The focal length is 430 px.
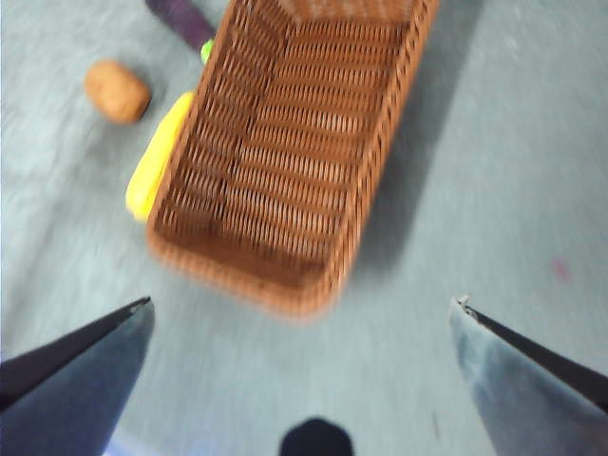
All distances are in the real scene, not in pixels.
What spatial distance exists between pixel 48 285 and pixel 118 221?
0.12 meters

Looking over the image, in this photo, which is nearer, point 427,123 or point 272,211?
point 427,123

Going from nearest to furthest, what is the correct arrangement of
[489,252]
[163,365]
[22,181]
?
1. [489,252]
2. [163,365]
3. [22,181]

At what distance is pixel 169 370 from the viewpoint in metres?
0.41

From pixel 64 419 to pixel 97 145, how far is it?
20.39 inches

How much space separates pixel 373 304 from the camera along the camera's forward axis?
1.115ft

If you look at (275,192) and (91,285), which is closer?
(275,192)

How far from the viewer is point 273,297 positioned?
30.1 cm

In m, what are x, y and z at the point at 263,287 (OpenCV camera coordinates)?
(-0.034, 0.044, 0.307)

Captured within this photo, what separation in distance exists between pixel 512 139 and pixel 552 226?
0.238ft

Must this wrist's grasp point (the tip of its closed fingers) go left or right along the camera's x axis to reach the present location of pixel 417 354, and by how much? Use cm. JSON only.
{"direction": "right", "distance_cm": 7.8}

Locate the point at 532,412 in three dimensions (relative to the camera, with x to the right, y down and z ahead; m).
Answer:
(0.048, 0.040, 0.093)

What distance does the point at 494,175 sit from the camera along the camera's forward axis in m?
0.33

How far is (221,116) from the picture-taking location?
1.320 ft

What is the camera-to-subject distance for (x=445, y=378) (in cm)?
30.6

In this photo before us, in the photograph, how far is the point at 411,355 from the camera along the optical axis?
0.32 metres

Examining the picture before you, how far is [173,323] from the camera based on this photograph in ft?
1.38

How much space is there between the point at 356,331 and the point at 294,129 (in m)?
0.19

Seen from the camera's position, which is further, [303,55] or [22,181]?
[22,181]

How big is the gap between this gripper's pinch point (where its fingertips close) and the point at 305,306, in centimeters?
15.8

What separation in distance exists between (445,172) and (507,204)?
0.174ft

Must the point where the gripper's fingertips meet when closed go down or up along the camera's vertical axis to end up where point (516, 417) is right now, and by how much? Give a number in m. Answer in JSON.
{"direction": "down", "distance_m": 0.018}

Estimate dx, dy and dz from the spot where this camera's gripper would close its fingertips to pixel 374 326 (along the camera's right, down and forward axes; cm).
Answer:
(5.0, 5.2, 20.2)

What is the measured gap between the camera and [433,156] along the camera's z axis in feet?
1.14

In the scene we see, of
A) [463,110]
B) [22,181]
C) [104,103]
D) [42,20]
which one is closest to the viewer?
[463,110]

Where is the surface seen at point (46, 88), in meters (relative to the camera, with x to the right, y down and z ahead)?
(-0.378, -0.197, 0.612)

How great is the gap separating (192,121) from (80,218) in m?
0.23
